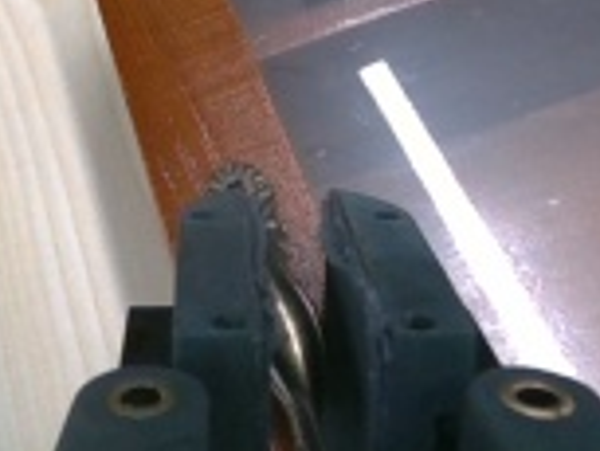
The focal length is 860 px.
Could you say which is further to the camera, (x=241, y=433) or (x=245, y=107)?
(x=245, y=107)

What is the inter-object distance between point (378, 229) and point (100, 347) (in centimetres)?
10.8

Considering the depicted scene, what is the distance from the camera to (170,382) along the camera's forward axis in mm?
72

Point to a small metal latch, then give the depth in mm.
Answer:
[292, 339], 102 mm

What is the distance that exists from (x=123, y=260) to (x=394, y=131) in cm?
6.8

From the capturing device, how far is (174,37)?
16.9 centimetres

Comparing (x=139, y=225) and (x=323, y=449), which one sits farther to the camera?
(x=139, y=225)

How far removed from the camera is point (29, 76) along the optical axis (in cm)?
22.4

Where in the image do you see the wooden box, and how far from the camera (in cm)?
[139, 37], 16.9 cm

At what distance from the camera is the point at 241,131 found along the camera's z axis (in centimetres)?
15.8

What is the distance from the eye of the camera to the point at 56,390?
0.595ft

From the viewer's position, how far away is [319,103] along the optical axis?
18.5 cm

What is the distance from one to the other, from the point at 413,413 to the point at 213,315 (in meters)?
0.02

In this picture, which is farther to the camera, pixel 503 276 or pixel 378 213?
pixel 503 276

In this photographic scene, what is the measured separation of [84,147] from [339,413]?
139mm

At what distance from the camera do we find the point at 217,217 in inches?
3.98

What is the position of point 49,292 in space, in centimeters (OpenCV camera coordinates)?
(-5.9, 1.5, 19.3)

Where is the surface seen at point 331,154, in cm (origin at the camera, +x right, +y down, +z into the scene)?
(0.6, -1.5, 18.2)

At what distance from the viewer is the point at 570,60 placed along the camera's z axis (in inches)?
7.57
